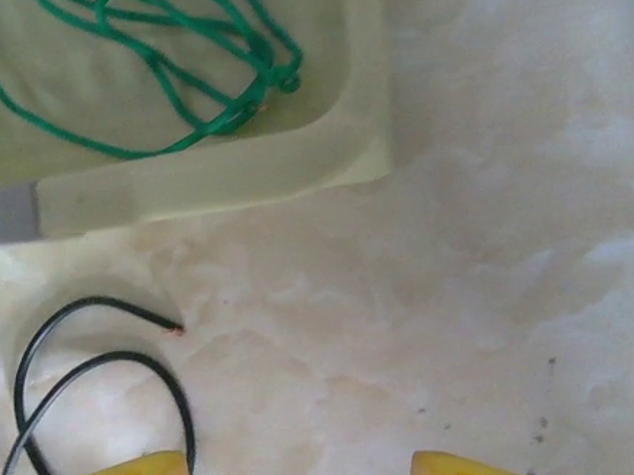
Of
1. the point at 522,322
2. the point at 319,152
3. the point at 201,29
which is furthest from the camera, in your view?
the point at 201,29

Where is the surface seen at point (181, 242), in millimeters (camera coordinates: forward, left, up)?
(186, 44, -2)

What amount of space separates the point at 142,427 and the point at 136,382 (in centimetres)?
1.5

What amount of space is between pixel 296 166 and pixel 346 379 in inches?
3.77

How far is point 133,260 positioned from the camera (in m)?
0.190

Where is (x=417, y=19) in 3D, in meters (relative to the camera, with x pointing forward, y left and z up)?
(0.169, -0.029, 0.063)

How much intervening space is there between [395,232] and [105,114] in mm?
106

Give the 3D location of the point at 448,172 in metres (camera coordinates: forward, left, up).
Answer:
(0.165, -0.037, 0.018)

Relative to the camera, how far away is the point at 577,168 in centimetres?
15.6

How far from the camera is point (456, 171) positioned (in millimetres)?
164

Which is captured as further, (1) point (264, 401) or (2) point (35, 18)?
(2) point (35, 18)

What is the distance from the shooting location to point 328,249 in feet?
0.566

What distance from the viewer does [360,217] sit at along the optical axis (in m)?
0.170

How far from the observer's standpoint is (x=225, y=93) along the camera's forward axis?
0.596 feet

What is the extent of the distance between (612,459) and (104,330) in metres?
0.158

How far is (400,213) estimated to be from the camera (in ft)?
0.550

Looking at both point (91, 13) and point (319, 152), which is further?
point (91, 13)

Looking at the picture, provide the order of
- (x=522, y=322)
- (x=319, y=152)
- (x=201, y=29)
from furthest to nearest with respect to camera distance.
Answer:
(x=201, y=29), (x=522, y=322), (x=319, y=152)

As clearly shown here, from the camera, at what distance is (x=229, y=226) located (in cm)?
18.1

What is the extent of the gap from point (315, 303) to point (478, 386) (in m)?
0.052

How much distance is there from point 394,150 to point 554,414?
85 millimetres

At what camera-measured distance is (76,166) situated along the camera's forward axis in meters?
0.195

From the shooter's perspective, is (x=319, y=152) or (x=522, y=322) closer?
(x=319, y=152)
